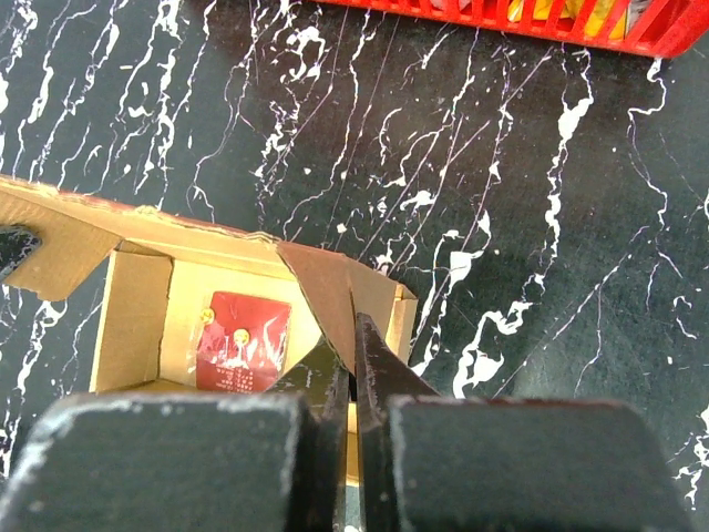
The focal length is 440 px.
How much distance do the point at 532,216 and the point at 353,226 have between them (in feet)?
0.359

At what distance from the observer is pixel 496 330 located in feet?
0.827

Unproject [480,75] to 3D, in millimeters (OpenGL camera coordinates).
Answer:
(77, 124, -275)

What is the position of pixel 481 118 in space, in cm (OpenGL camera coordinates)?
(7.7, 9.6, -27.1)

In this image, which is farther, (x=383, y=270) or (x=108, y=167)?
(x=108, y=167)

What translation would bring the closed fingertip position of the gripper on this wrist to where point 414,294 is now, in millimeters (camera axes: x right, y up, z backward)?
(36, 5, -118)

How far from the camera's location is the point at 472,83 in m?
0.276

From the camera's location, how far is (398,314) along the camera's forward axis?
22.3 cm

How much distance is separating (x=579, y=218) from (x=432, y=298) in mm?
96

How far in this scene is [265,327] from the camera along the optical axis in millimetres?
289

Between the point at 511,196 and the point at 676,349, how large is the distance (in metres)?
0.120

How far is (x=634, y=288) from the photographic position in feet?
0.774

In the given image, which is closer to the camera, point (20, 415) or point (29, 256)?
point (29, 256)

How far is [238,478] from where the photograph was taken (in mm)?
31

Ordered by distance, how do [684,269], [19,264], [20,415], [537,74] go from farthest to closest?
[20,415] > [537,74] > [684,269] > [19,264]

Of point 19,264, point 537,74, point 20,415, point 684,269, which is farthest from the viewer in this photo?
point 20,415

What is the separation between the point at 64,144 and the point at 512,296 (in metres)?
0.377

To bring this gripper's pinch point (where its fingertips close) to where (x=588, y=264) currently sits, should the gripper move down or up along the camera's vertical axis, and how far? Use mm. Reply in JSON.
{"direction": "up", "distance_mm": 23}

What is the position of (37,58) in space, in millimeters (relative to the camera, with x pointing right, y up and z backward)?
(-290, 192, -387)

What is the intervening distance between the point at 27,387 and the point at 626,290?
0.431m

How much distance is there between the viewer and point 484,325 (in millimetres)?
254

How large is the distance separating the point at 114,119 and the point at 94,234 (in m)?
0.164

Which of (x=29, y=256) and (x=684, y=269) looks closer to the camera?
(x=29, y=256)

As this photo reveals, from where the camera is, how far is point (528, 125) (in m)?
0.263

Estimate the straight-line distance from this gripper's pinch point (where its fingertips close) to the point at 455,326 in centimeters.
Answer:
12.6

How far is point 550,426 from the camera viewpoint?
1.30 inches

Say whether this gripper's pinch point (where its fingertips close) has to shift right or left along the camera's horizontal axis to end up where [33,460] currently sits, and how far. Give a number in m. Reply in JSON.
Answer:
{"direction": "left", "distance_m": 0.022}
